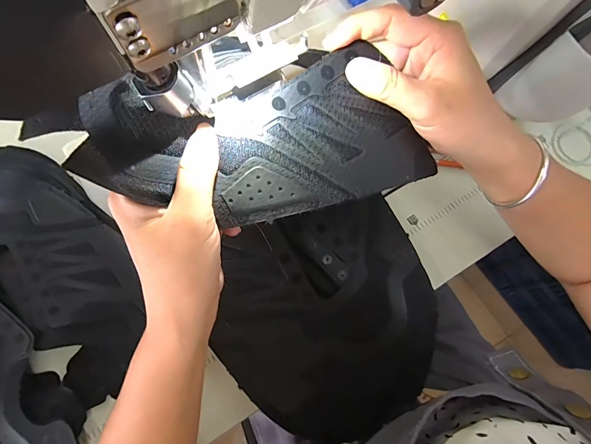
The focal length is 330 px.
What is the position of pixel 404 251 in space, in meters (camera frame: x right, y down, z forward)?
(0.102, 0.028, 0.312)

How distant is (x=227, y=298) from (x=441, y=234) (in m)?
0.248

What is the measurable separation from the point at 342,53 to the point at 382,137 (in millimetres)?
59

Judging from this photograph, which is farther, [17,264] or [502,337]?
[502,337]

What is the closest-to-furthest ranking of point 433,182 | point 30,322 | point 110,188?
point 110,188 → point 30,322 → point 433,182

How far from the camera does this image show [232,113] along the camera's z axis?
0.198 metres

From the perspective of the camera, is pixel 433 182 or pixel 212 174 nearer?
pixel 212 174

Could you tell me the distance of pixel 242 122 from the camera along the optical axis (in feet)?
0.647

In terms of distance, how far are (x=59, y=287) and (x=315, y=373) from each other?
0.834 ft

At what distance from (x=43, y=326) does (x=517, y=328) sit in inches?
50.01

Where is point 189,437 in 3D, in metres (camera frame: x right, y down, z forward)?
(-0.079, 0.161, 0.247)

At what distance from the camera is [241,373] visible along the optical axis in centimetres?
29.3

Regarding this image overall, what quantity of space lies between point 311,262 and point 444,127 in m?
0.155

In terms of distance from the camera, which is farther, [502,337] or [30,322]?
[502,337]

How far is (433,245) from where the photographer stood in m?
0.371

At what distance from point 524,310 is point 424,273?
44.66 inches

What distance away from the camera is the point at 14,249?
1.063 ft

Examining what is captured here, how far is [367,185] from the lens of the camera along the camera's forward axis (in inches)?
8.45

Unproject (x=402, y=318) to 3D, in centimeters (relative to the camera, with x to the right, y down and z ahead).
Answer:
(9.7, 8.7, 29.9)

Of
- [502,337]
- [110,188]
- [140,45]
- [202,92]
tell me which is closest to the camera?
[140,45]

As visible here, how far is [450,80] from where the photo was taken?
0.654 feet

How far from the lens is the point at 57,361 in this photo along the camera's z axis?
0.331 meters

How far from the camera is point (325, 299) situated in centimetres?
29.4
